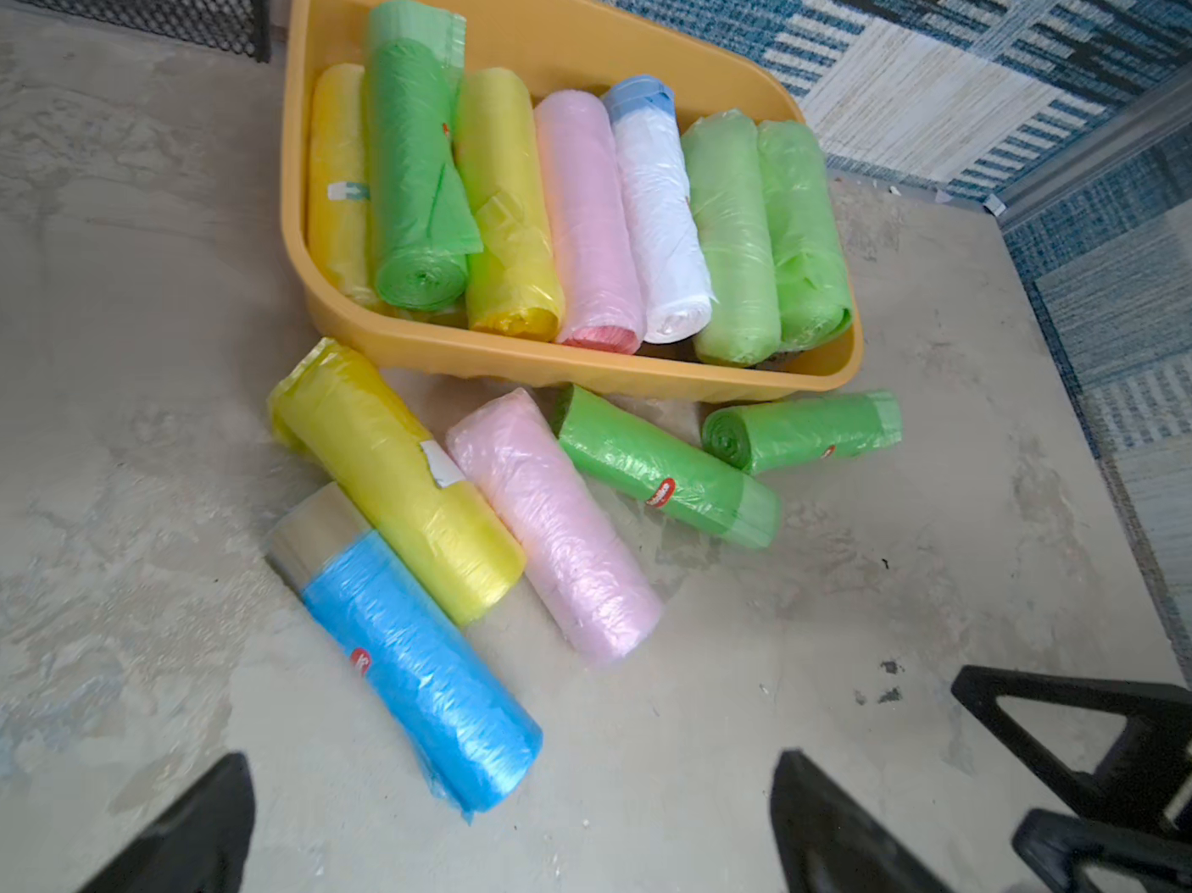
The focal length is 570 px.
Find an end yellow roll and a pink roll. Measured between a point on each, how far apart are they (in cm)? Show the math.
End yellow roll: at (336, 177), depth ~ 28.5 cm
Pink roll: at (556, 524), depth ~ 27.6 cm
Offset in the image plane ~ 19.5 cm
Depth offset = 28.5 - 27.6 = 0.9 cm
Distance = sqrt(offset in the image plane**2 + depth offset**2) = sqrt(19.5**2 + 0.9**2) = 19.5 cm
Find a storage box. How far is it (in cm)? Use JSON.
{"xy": [574, 372], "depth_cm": 28.9}
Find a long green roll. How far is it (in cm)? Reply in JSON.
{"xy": [660, 468], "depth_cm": 31.4}
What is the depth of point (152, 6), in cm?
32.9
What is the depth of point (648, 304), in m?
0.30
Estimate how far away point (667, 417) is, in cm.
37.1
